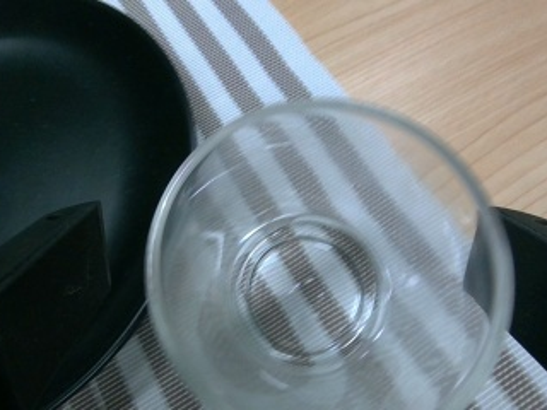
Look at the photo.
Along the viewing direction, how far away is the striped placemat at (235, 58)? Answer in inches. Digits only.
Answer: 7.7
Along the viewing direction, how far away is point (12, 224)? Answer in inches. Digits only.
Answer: 6.3
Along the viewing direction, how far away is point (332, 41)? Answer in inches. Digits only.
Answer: 7.8
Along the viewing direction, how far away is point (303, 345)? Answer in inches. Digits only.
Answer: 5.9
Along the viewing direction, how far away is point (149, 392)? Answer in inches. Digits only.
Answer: 5.7
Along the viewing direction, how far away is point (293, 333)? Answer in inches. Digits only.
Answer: 5.9
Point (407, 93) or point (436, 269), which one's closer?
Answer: point (436, 269)
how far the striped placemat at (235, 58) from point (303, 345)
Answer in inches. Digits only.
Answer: 5.7
